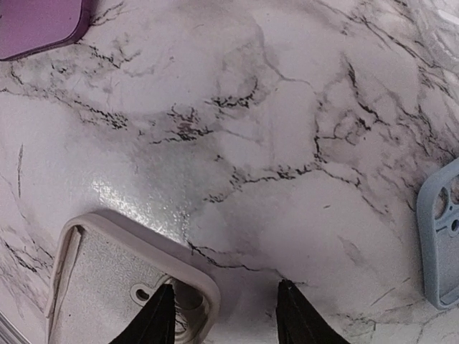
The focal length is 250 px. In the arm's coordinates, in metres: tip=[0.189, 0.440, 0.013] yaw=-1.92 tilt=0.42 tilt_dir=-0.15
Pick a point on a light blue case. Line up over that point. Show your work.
Light blue case: at (432, 244)
Going straight down, the gripper lands at: (226, 292)
Offset right in the picture ≈ 0.092 m
Offset up in the picture ≈ 0.019 m
Picture right, in the arm's axes = (cos(yaw), sin(yaw)) = (cos(-1.92), sin(-1.92)) = (-0.342, -0.940)
Picture up, in the arm's axes = (-sin(yaw), cos(yaw)) = (0.940, -0.342)
Move = offset right × picture right + offset up × picture up = 0.092 × (-0.342, -0.940) + 0.019 × (0.940, -0.342) = (-0.014, -0.093) m
New position = tip + move = (0.189, 0.440) + (-0.014, -0.093) = (0.175, 0.347) m
Distance to move = √((-0.014)² + (-0.093)²) = 0.094 m
Lined up before moving (within 0.02 m)? 0.094 ≥ 0.02, so no
